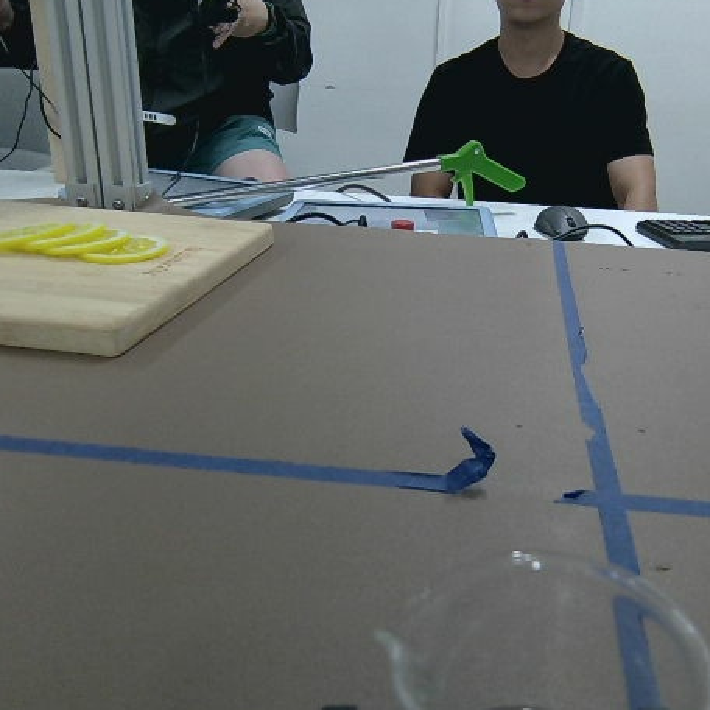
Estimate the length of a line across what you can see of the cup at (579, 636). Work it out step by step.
True span ≈ 9.4 cm
Edges: (377, 636), (699, 636)
Span in the image = 699 - 377 = 322 px
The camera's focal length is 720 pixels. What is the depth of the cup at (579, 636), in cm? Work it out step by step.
Distance = focal length · true span / span in the image = 720 · 9.4 / 322 = 21.0 cm
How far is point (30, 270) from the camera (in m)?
0.44
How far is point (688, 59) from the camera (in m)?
2.35
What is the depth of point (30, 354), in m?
0.37
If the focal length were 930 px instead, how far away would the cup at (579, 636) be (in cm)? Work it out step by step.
Distance = focal length · true span / span in the image = 930 · 9.4 / 322 = 27.1 cm
